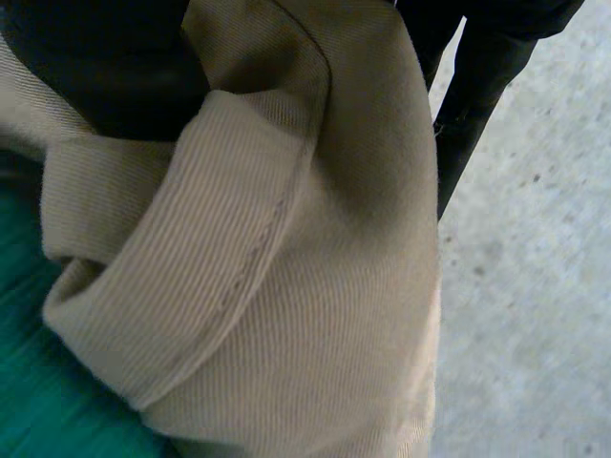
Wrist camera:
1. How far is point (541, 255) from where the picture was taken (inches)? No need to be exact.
The z-distance from the camera to point (541, 255) is 18 inches.
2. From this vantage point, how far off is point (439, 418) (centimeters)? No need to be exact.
In this image, the depth of point (439, 418) is roughly 44 centimeters.
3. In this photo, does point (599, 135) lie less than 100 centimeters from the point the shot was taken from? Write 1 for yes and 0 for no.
1
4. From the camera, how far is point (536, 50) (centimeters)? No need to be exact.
Point (536, 50) is at a depth of 51 centimeters.
